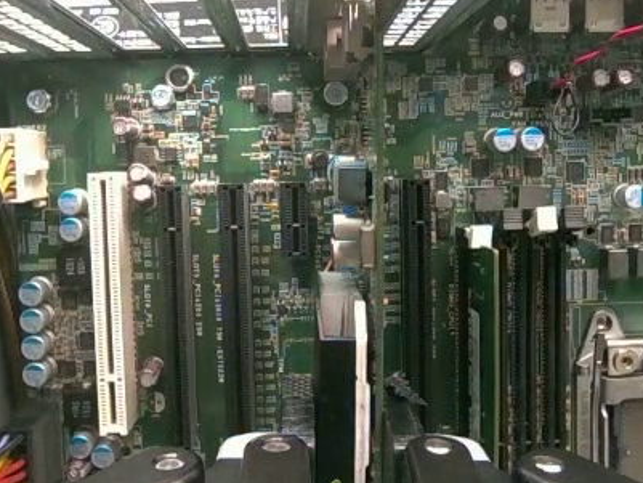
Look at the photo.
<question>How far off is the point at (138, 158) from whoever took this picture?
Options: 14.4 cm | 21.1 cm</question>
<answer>21.1 cm</answer>
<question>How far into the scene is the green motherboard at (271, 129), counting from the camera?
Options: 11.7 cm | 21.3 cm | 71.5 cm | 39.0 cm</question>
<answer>21.3 cm</answer>
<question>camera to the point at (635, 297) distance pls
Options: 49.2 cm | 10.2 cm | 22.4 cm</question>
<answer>22.4 cm</answer>
